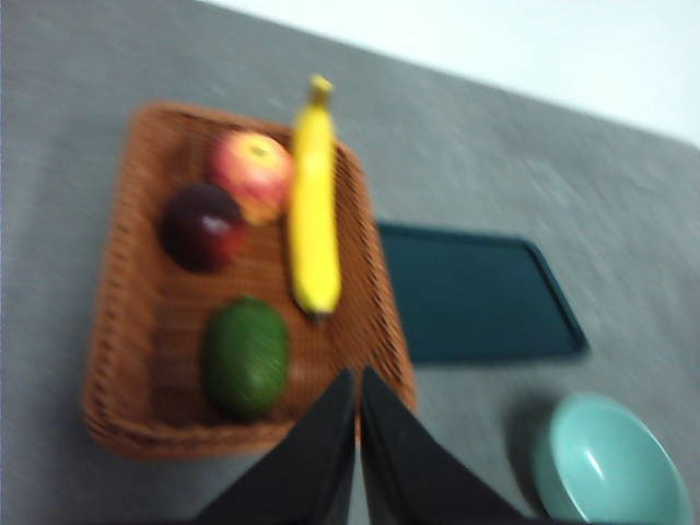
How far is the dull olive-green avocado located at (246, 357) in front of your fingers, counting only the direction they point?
about 16.1cm
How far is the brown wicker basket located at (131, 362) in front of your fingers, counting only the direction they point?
about 15.6cm
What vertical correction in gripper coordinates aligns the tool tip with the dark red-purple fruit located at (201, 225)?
2.7cm down
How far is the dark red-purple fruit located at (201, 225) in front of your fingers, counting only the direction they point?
about 23.3cm
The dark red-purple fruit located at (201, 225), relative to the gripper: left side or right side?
left
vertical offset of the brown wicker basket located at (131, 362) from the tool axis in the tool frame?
9.1cm down
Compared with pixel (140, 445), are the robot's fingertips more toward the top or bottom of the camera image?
top
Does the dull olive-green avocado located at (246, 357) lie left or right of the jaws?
left
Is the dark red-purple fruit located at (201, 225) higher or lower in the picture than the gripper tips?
higher
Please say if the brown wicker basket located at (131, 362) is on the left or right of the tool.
left
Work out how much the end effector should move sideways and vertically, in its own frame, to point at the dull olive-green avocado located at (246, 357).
7.0cm to the left / 9.0cm down
